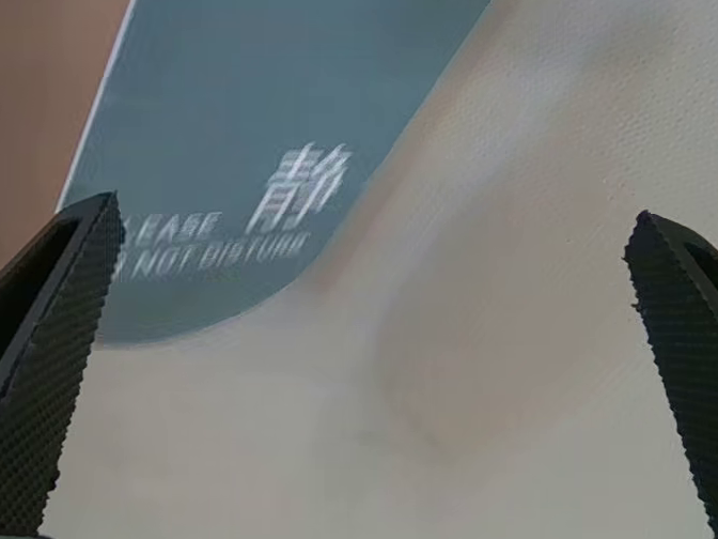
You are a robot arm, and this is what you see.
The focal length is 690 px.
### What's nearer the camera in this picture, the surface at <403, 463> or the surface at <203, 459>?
The surface at <403, 463>

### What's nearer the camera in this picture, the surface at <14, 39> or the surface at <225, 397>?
The surface at <225, 397>

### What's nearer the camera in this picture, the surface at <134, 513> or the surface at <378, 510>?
The surface at <378, 510>

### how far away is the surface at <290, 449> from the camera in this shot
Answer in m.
0.250 m

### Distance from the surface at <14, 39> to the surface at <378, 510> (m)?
0.363 m

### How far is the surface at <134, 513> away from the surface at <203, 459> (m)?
0.070 m

